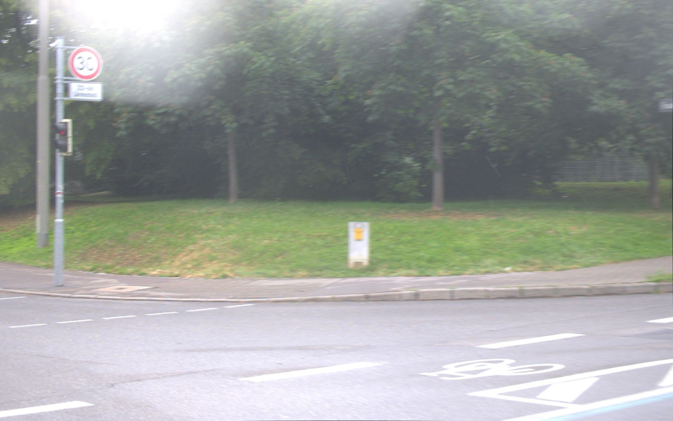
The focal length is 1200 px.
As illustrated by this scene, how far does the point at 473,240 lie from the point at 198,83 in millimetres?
9713

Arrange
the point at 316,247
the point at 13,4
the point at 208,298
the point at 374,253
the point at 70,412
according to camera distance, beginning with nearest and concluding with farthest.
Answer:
the point at 70,412, the point at 208,298, the point at 374,253, the point at 316,247, the point at 13,4

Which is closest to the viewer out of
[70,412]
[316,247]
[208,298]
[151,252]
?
[70,412]

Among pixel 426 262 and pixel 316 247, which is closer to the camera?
pixel 426 262

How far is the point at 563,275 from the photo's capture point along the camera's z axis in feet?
67.6

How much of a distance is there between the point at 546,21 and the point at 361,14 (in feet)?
15.7

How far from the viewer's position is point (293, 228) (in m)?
24.9

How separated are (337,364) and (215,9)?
1993 centimetres

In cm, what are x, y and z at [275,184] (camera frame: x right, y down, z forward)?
(-166, -62, 3397)

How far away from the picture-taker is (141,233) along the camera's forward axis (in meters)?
27.6

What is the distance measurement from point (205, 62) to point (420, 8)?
6429 mm

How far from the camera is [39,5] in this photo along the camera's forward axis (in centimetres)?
3319

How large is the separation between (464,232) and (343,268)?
3.10 meters

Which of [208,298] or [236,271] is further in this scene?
[236,271]

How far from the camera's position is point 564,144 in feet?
103

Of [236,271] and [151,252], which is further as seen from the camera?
[151,252]

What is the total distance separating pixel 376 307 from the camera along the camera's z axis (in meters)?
17.3

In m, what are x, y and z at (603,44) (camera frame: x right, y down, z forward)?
(6.49, -3.86, 28.93)

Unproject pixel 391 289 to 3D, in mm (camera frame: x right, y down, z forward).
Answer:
(891, 1297, 18873)

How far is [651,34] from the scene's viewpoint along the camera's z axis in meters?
27.7

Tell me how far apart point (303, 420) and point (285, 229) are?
16266mm

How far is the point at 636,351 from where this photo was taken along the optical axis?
11805 millimetres

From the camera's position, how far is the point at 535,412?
8412 millimetres
